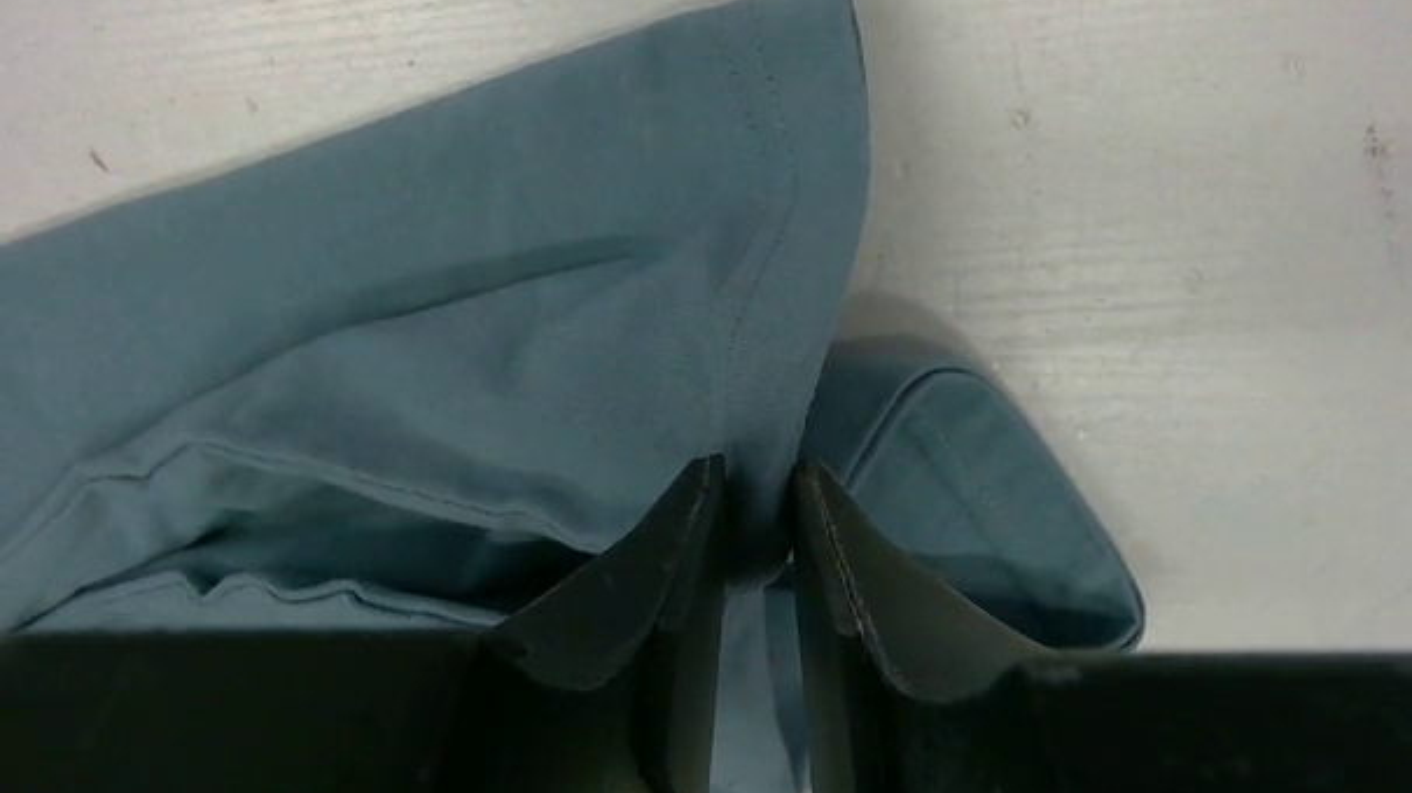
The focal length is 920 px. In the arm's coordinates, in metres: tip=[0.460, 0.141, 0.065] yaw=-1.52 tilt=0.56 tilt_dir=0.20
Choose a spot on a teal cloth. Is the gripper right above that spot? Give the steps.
Teal cloth: pixel (467, 332)
Going straight down, the gripper lands at: (765, 445)
Error right in the picture ≈ -0.063 m
Error up in the picture ≈ 0.012 m
Picture right, in the arm's axes = (cos(yaw), sin(yaw)) = (cos(-1.52), sin(-1.52)) = (0.051, -0.999)
Picture up, in the arm's axes = (-sin(yaw), cos(yaw)) = (0.999, 0.051)
Move = error right · picture right + error up · picture up = -0.063 · (0.051, -0.999) + 0.012 · (0.999, 0.051) = (0.009, 0.064) m
Goal = tip + move = (0.460, 0.141) + (0.009, 0.064) = (0.469, 0.205) m
Length of the move = √(0.009² + 0.064²) = 0.065 m
Lined up (within 0.02 m)? 0.065 ≥ 0.02, so no
